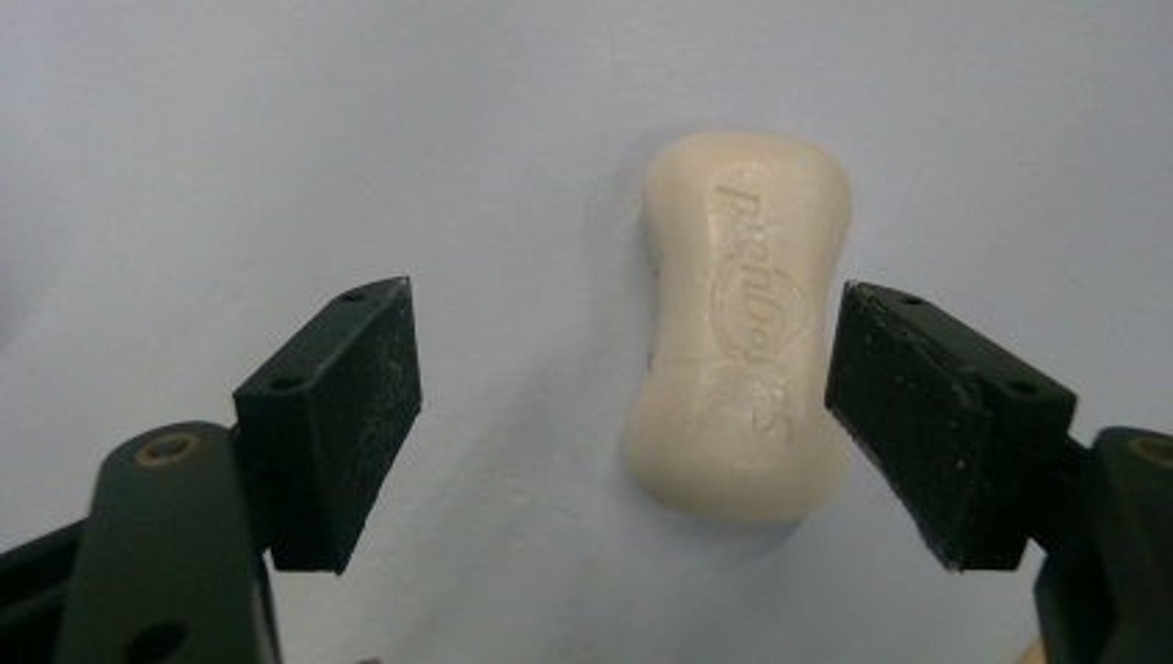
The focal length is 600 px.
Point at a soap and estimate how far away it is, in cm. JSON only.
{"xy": [734, 446], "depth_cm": 13.0}
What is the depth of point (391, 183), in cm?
17.2
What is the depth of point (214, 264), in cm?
16.9
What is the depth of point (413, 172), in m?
0.172
